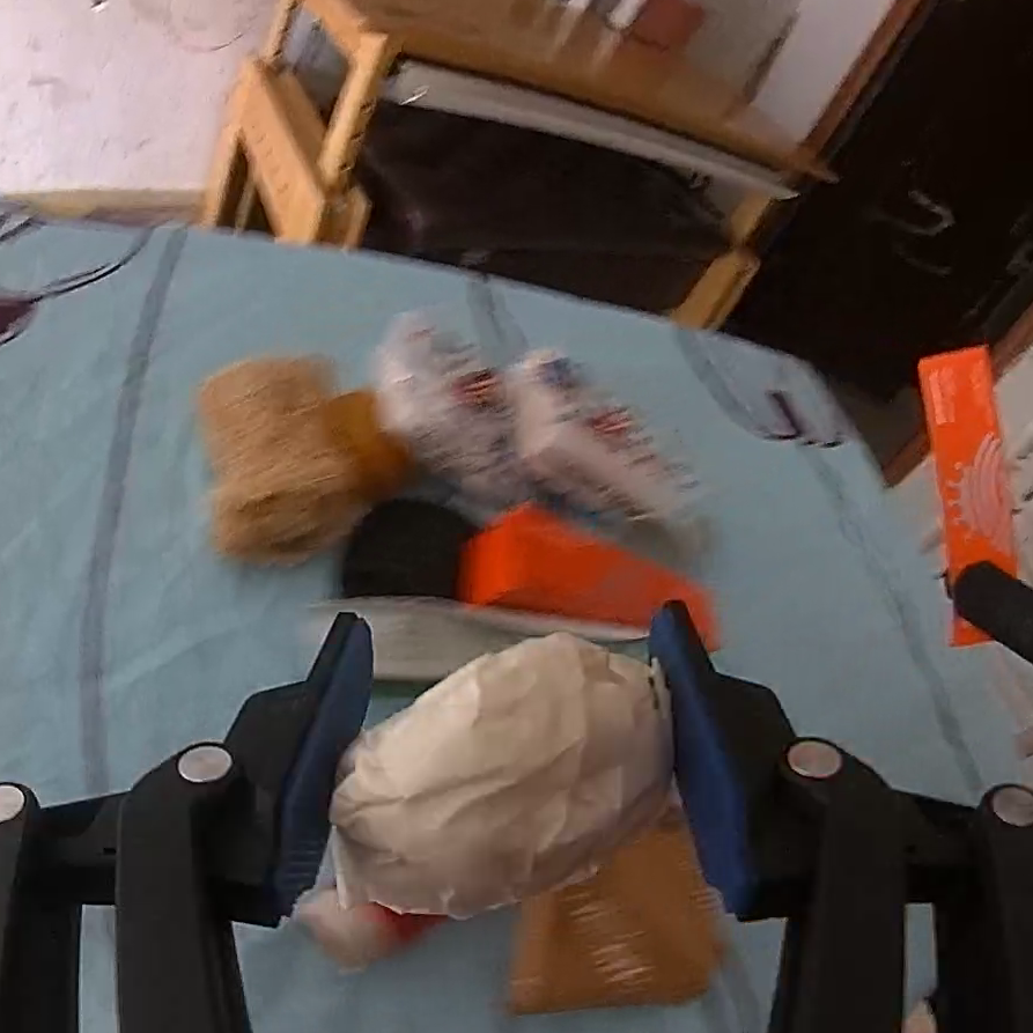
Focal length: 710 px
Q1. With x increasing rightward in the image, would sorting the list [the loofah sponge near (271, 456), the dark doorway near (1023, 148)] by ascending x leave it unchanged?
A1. yes

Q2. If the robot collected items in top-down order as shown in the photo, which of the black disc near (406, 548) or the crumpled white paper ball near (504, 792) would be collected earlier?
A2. the black disc

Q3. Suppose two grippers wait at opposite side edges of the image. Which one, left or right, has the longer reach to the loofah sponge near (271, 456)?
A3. right

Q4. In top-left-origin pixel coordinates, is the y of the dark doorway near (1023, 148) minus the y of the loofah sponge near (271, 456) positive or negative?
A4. negative

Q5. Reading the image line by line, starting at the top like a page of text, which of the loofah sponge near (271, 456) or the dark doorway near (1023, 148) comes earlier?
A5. the dark doorway

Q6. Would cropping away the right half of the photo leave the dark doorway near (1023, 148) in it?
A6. no

